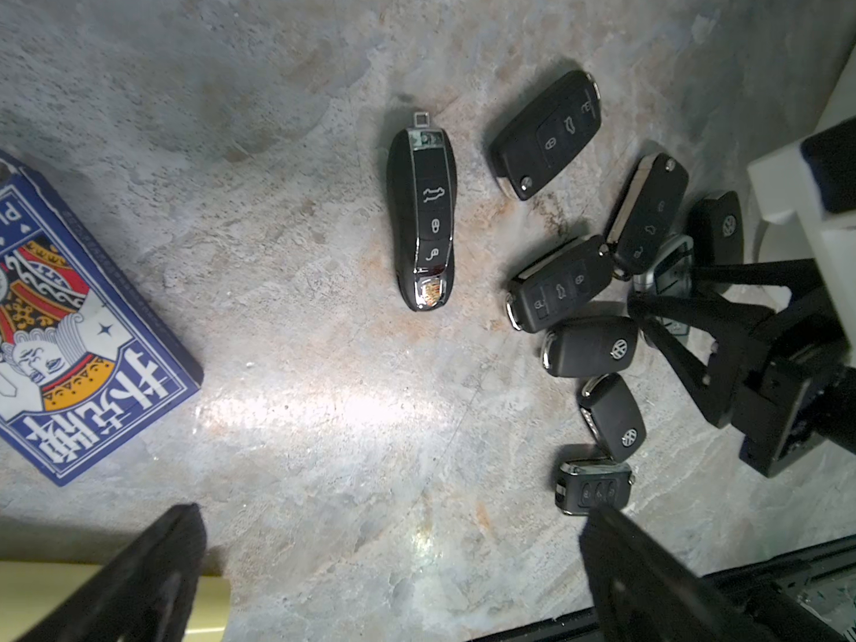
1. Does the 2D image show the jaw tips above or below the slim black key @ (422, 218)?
Below
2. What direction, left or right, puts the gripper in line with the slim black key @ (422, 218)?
Right
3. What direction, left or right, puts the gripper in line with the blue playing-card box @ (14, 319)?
Left
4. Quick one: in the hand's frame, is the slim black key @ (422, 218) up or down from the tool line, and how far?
0.041 m up
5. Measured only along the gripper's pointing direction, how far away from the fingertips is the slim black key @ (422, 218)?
0.103 m
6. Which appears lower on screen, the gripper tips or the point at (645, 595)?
The point at (645, 595)
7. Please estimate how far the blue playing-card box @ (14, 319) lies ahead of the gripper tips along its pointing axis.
0.048 m
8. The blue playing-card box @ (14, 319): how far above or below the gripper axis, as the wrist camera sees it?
0.026 m up
